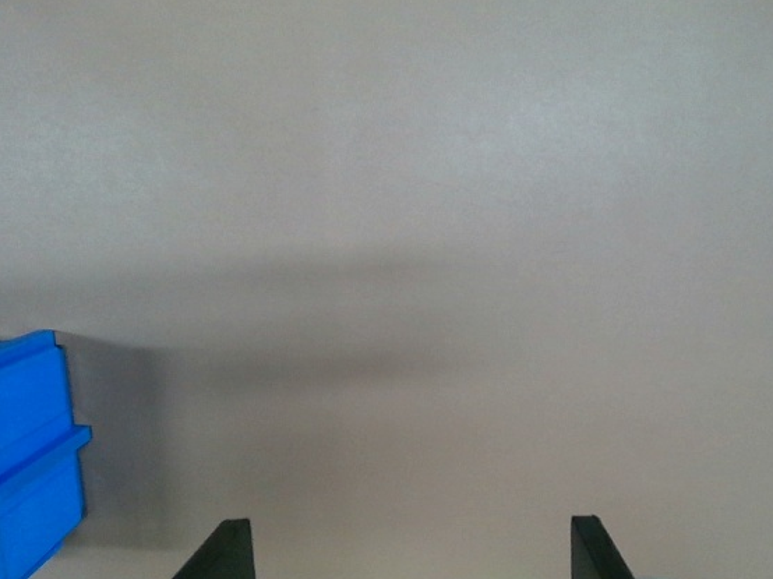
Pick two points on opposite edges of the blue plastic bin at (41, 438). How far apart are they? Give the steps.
Physical size ≈ 25.2 cm
Edges: (44, 331), (44, 562)
Size in the image = 562 − 331 = 231 px
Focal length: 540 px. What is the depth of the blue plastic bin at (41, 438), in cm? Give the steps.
Depth = focal length × physical size ÷ size in the image = 540 × 25.2 ÷ 231 = 58.9 cm
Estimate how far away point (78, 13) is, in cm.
51.8
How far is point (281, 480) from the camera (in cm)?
64.8
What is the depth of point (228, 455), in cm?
63.9
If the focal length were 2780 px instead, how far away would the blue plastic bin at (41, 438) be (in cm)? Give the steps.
Depth = focal length × physical size ÷ size in the image = 2780 × 25.2 ÷ 231 = 303.3 cm
